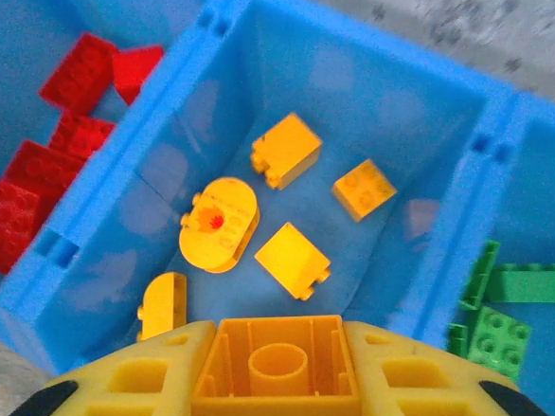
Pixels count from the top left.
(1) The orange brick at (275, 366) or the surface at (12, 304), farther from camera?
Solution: That's the surface at (12, 304).
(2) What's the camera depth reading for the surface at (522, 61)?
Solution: Roughly 0.288 metres.
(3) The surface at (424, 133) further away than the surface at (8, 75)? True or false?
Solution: False
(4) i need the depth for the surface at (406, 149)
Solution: The depth is 0.237 metres.
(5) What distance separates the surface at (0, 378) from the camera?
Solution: Maybe 0.252 metres.
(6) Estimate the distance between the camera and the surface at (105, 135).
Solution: The surface at (105, 135) sits about 0.272 metres away.
